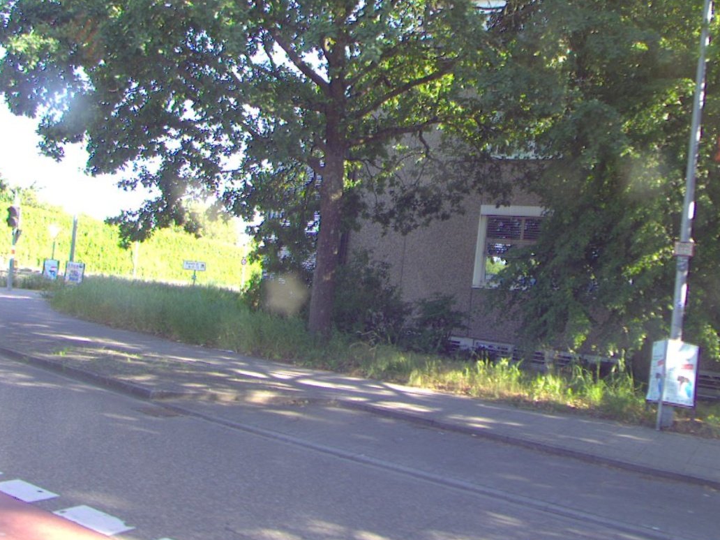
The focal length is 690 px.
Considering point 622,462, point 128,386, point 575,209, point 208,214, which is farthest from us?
point 208,214

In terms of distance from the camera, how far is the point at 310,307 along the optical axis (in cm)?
1639

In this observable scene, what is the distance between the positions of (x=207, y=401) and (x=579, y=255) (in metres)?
6.89

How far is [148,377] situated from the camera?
9537 mm

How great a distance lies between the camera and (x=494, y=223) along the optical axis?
22.5 metres

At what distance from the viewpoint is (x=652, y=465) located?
7.35m

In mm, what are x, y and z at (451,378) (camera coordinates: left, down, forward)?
(-1532, 1750, 11446)

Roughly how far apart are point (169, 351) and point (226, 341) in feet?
5.16

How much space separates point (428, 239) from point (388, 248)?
144 cm

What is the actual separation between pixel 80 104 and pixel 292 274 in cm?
660

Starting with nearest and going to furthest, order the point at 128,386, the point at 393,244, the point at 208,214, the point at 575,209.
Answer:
the point at 128,386 < the point at 575,209 < the point at 208,214 < the point at 393,244

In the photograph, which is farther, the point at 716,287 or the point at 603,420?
the point at 716,287

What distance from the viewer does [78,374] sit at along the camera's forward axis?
9500 millimetres

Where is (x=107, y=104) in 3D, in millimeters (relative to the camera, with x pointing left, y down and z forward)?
(4979, -3124, 13752)

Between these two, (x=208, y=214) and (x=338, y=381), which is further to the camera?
(x=208, y=214)

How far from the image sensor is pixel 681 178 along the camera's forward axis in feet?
36.4

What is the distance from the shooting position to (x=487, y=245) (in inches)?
823

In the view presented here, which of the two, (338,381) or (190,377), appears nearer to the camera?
(190,377)

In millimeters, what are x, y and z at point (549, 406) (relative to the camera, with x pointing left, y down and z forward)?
(-2884, 2005, 10379)

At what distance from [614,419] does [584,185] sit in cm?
431

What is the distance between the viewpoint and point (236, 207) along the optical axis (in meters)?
18.9

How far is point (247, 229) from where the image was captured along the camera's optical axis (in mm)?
18818

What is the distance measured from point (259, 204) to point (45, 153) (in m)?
5.66
